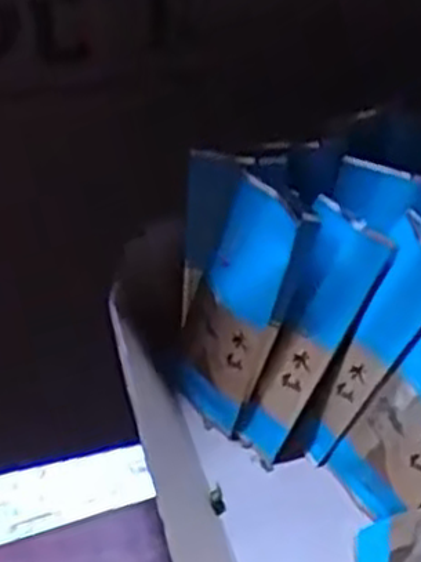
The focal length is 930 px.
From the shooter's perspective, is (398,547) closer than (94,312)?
Yes

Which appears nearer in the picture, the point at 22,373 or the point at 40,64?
the point at 40,64

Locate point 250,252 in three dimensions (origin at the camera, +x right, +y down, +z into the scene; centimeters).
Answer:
(2.0, -1.4, 45.7)

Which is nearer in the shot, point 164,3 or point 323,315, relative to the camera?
point 323,315

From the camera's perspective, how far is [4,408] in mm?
730

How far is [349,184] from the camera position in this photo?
47.2cm

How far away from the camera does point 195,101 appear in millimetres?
549

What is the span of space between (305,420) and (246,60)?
0.21m

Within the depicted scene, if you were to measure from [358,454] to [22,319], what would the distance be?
0.977 ft

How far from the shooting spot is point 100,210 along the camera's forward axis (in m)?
0.58

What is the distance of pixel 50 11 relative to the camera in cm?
49.1

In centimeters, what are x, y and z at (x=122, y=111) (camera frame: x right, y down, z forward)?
(-5.2, -10.0, 54.9)

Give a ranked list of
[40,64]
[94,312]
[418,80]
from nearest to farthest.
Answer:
1. [40,64]
2. [418,80]
3. [94,312]

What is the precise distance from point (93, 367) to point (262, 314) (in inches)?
11.61

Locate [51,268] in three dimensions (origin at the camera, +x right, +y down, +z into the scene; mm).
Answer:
(-106, -8, 624)

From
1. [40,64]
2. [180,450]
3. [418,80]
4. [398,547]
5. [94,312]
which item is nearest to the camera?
[398,547]

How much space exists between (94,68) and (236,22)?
91 mm

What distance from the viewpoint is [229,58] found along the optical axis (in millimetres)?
533

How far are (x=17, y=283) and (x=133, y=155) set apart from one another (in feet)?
0.42

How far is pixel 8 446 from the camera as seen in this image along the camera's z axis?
0.76 meters

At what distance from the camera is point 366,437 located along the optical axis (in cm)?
45.6

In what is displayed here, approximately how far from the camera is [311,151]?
47.4 centimetres

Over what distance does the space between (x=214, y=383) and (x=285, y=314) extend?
5.6 centimetres
